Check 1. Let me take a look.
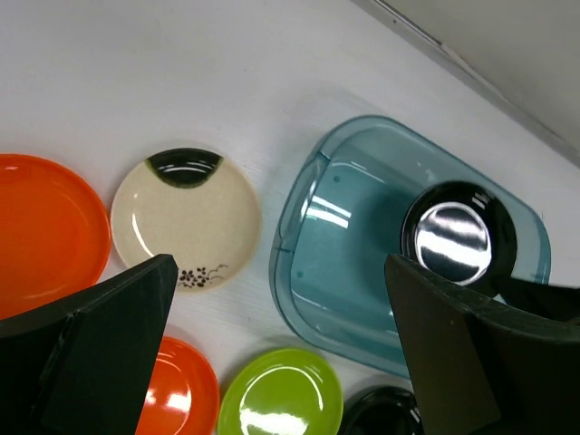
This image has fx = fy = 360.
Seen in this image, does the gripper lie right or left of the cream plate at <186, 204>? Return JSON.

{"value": "right"}

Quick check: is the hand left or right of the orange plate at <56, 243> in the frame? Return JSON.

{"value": "right"}

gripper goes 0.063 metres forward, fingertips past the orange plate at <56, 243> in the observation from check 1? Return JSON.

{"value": false}

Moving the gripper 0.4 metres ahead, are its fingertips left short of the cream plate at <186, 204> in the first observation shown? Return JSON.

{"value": false}

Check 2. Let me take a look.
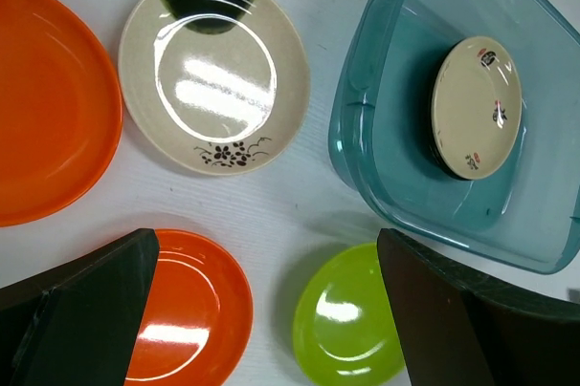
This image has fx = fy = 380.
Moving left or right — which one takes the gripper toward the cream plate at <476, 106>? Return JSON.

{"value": "right"}

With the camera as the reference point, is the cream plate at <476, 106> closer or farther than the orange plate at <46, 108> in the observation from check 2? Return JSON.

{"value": "farther"}

